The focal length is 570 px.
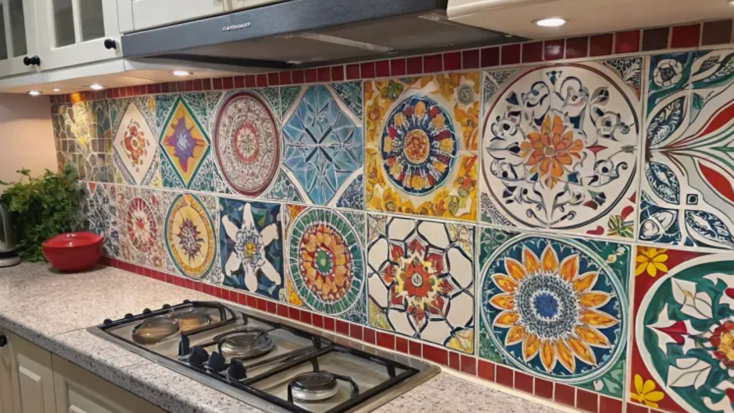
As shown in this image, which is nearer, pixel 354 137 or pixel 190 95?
pixel 354 137

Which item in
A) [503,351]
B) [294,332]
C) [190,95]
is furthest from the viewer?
[190,95]

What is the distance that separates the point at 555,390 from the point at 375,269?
48 centimetres

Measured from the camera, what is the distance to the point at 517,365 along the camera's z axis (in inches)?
44.9

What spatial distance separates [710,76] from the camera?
878mm

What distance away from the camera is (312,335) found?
1415 millimetres

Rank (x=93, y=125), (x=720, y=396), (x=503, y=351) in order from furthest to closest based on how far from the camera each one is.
1. (x=93, y=125)
2. (x=503, y=351)
3. (x=720, y=396)

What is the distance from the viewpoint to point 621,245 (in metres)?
0.99

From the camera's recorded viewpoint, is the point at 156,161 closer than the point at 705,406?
No

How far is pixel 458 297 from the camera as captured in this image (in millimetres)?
1213

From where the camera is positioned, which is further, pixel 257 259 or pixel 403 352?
pixel 257 259

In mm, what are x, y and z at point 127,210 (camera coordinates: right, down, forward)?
(-878, 13, 2086)

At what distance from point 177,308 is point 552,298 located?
1.09m

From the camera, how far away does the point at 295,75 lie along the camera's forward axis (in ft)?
4.85

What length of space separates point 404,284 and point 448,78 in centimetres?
47

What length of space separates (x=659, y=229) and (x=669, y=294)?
4.4 inches

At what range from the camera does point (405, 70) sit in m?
1.24

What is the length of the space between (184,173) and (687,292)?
57.3 inches

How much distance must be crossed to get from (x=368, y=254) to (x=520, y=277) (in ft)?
1.27

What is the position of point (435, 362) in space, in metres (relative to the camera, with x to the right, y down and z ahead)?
(0.15, 0.35, 1.27)

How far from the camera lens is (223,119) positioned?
1.69 m

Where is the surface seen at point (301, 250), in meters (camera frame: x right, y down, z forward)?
(-0.17, 0.12, 1.53)

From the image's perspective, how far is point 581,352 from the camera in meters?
1.06
